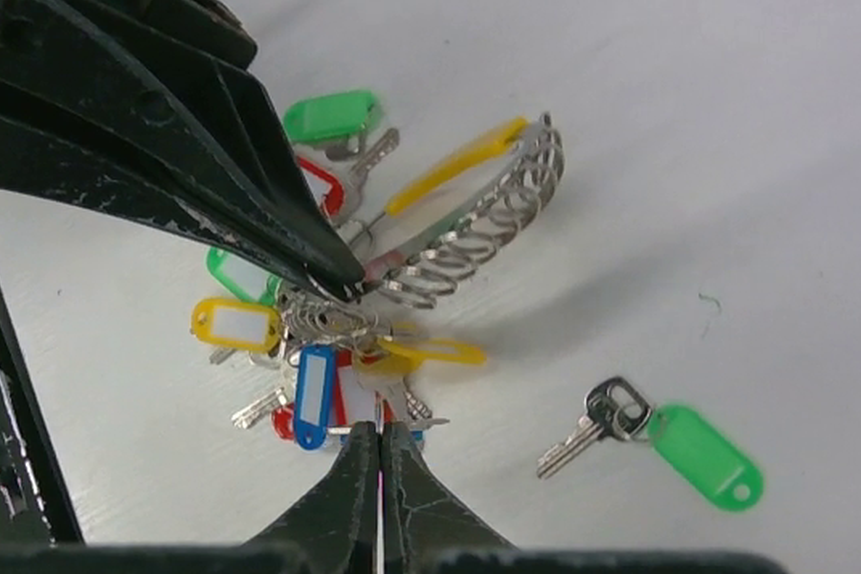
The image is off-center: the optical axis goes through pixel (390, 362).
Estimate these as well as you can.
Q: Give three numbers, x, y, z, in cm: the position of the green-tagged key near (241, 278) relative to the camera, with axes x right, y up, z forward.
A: [-7.1, 4.0, 30.1]
